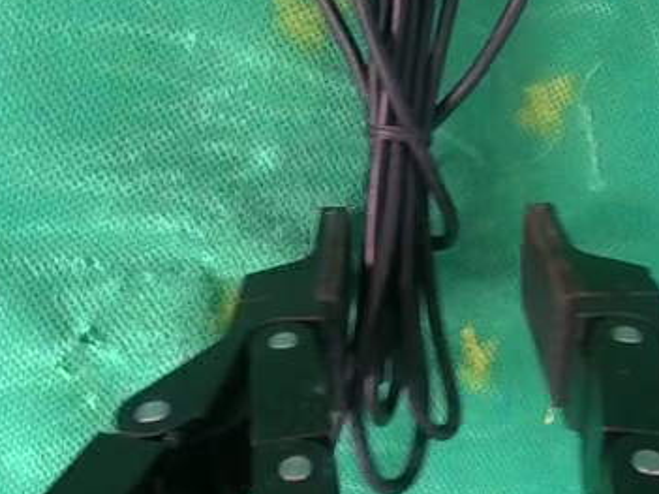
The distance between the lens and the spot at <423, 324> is 17.8 centimetres.
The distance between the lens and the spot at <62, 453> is 16.4 centimetres.
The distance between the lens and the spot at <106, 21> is 14.6 centimetres.
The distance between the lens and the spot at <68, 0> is 14.4 centimetres.
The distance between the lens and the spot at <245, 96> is 15.5 centimetres.
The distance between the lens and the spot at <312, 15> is 15.4 centimetres.
